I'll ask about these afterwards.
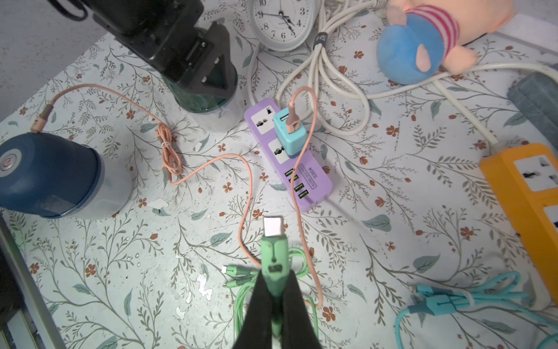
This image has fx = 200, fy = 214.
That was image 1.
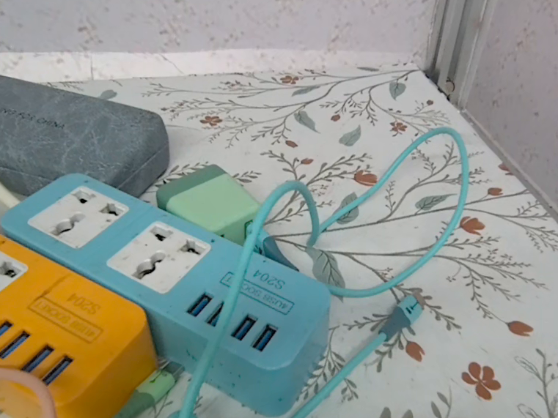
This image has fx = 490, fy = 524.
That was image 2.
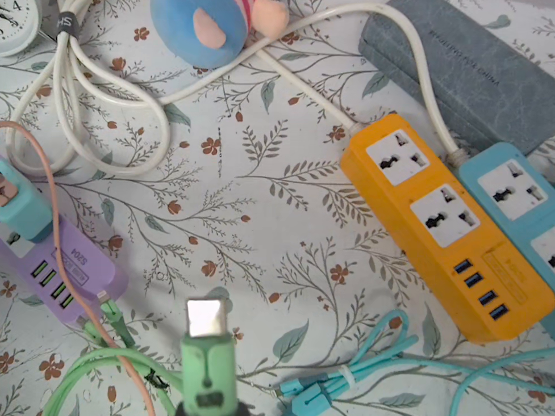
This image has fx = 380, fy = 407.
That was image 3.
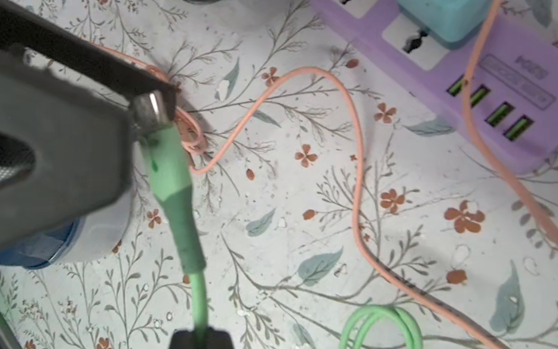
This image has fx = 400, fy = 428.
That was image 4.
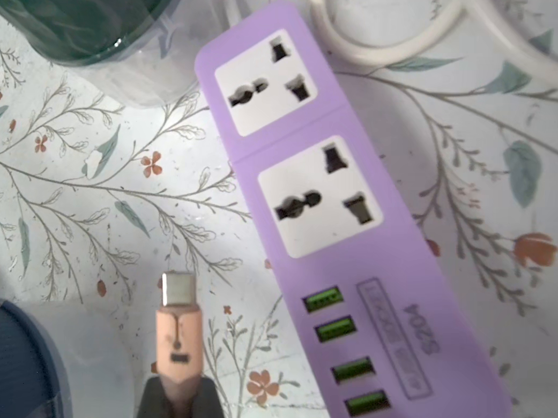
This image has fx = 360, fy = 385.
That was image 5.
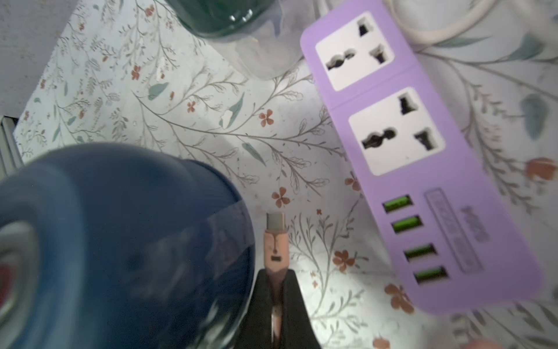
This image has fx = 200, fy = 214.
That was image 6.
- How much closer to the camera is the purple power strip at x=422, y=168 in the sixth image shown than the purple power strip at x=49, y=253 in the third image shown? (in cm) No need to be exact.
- 15 cm
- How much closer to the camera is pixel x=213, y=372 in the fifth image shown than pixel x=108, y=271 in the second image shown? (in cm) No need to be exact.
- 6 cm
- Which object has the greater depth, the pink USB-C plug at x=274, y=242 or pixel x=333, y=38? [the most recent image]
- Pixel x=333, y=38
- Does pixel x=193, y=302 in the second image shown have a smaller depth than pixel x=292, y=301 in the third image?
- Yes
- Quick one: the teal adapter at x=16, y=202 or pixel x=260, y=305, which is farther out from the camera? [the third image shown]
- Pixel x=260, y=305
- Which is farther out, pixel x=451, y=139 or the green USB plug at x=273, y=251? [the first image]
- Pixel x=451, y=139
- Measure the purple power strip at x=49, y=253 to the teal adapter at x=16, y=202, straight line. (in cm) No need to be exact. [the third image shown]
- 5 cm
